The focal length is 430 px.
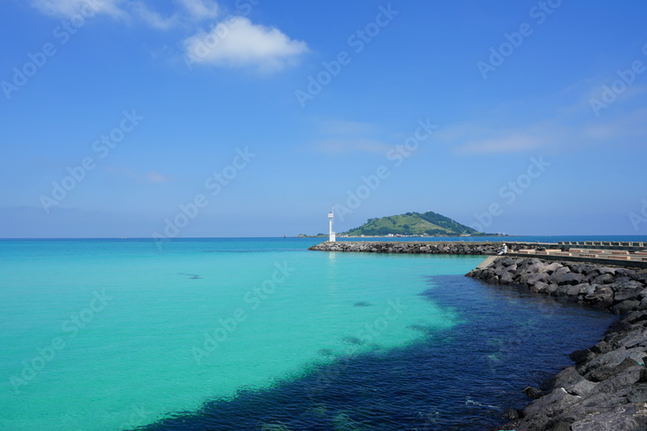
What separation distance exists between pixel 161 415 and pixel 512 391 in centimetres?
926

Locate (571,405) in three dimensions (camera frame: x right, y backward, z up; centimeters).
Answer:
(499, -946, -387)

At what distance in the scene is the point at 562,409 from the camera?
943cm

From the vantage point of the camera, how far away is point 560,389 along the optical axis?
1035cm

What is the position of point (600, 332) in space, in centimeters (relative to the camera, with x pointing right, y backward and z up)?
(1148, -1941, -487)

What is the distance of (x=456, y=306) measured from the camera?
26.0 meters

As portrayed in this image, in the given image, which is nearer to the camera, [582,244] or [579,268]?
[579,268]

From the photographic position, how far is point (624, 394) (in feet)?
28.0

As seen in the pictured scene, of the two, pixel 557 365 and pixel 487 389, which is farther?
pixel 557 365

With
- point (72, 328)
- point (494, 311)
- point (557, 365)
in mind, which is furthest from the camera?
point (494, 311)

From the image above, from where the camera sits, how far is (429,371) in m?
13.9

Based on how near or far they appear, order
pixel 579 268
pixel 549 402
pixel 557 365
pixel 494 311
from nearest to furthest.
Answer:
pixel 549 402 → pixel 557 365 → pixel 494 311 → pixel 579 268

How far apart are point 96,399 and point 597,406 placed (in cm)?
1174

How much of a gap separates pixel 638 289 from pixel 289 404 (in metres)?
22.2

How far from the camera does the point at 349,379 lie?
43.1 feet

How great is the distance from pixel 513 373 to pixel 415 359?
9.71 ft

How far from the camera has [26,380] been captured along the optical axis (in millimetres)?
12944

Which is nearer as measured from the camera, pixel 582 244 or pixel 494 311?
pixel 494 311

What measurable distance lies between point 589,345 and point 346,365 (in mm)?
9442

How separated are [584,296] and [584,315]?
4.50m

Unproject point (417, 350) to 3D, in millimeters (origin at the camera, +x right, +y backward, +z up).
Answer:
(3354, -16313, -4932)

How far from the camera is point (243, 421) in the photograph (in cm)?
1008

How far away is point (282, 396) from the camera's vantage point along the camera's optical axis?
11.7m
